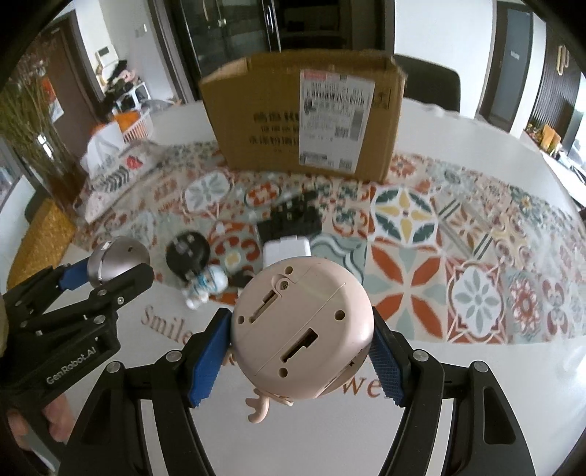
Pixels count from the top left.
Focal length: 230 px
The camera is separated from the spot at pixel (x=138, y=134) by 0.434 meters.
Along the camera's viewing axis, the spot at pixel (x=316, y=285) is 0.098 meters out.
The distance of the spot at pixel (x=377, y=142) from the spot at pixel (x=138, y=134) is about 0.585 meters.
